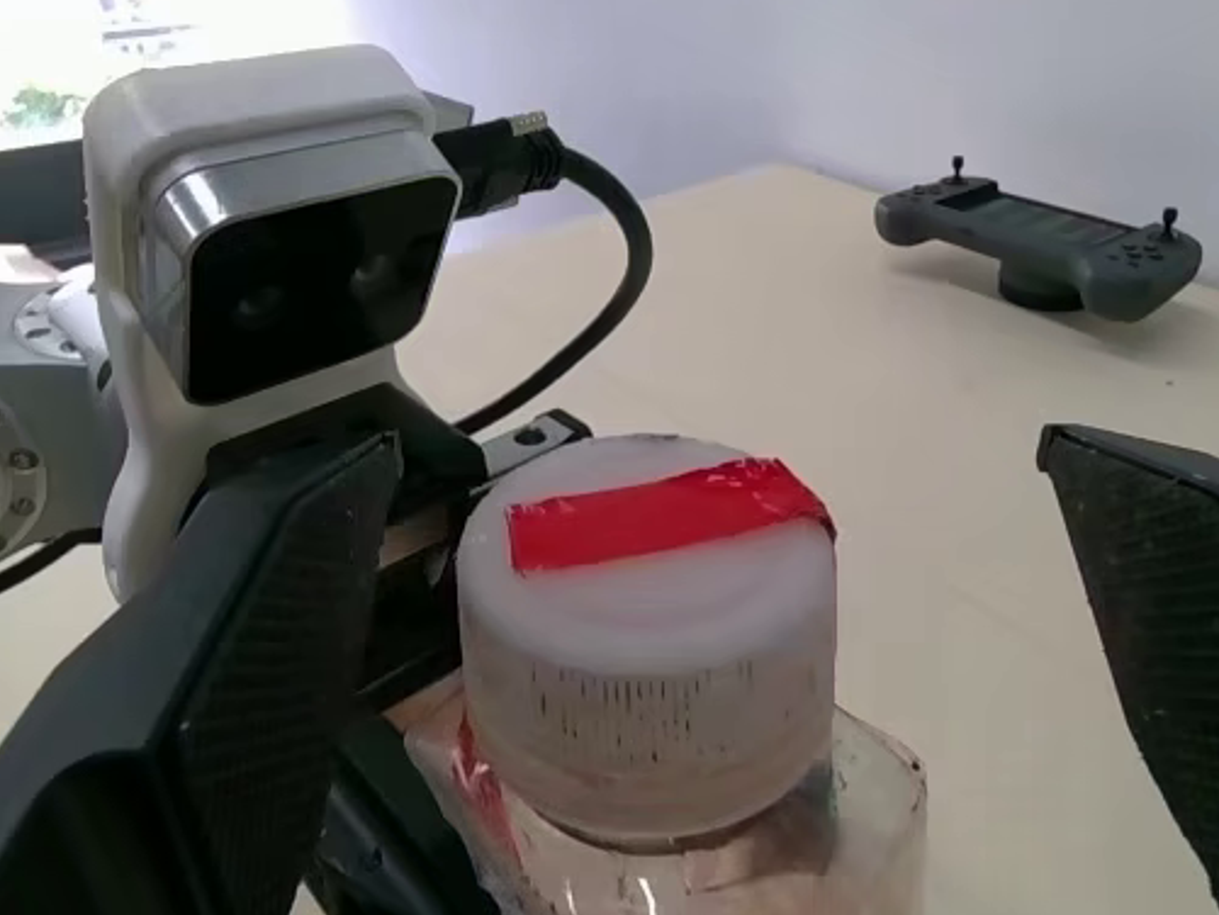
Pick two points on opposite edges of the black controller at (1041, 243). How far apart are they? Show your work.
Actual span ≈ 19.5 cm
Edges: (879, 204), (1189, 280)
Span in pixels = √((1189 − 879)² + (280 − 204)²) = 319 px
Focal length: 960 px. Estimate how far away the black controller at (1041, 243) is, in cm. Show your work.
Distance from the camera = focal length × actual span / span in pixels = 960 × 19.5 / 319 = 58.7 cm
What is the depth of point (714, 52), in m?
0.878
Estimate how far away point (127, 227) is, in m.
0.124
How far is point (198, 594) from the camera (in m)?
0.066
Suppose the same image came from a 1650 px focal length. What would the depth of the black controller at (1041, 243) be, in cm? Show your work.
Distance from the camera = focal length × actual span / span in pixels = 1650 × 19.5 / 319 = 100.9 cm
